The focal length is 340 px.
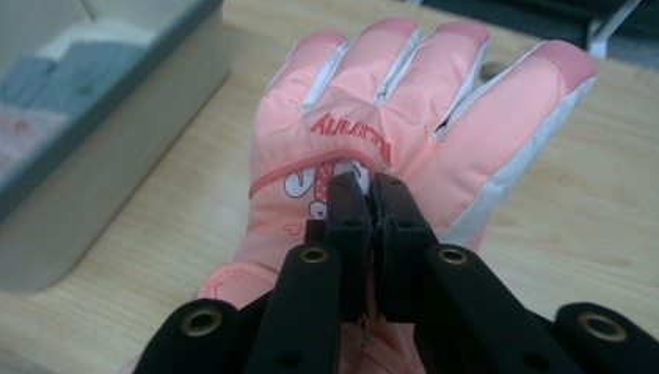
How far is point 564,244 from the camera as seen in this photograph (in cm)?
25.5

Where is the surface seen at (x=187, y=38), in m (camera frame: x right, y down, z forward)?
(-0.100, -0.104, 0.237)

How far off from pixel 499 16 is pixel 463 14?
16.0 cm

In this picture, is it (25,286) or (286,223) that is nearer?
(286,223)

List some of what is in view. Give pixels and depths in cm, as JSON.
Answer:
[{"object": "pink glove", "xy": [389, 117], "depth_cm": 13.0}]

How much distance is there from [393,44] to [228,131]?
0.184m

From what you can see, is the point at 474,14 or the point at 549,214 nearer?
the point at 549,214

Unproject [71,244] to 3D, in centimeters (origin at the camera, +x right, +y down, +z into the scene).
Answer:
(-16.3, 3.6, 21.3)

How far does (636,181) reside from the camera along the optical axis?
0.291 meters

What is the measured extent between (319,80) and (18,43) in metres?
0.333

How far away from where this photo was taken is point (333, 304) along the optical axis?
5.7cm

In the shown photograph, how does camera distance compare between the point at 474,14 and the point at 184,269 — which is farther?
the point at 474,14

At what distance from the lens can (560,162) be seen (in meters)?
0.296

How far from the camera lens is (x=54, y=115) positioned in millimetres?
244

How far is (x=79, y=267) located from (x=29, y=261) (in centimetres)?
3.6

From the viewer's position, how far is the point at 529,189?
0.279m

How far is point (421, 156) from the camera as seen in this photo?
0.127 meters

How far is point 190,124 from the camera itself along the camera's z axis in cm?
29.1
